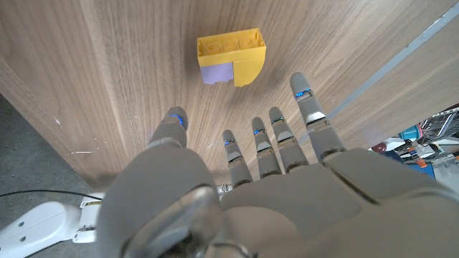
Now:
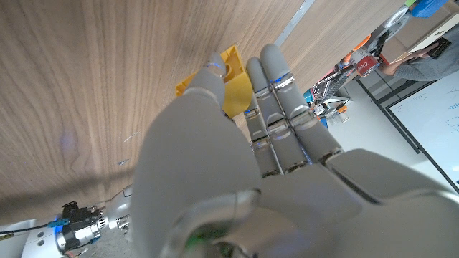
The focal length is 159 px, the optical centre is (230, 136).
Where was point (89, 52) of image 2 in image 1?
hidden
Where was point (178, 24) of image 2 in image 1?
[289, 40]
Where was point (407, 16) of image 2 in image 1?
out of view
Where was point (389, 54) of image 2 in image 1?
out of view
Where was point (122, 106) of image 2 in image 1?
[217, 115]
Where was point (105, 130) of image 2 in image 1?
[197, 135]
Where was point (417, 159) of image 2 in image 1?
out of view
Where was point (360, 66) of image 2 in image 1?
out of view
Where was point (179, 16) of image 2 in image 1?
[292, 33]
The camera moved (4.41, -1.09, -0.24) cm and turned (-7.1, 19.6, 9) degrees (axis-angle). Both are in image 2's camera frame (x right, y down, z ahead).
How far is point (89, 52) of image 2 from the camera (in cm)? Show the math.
Same point in image 1: hidden, so can't triangulate
Depth by eye ≈ 15.9 cm
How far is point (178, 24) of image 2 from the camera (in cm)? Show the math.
Same point in image 1: (289, 40)
Lens distortion: small, but non-square pixels can throw off triangulation
Depth by eye ≈ 17.4 cm
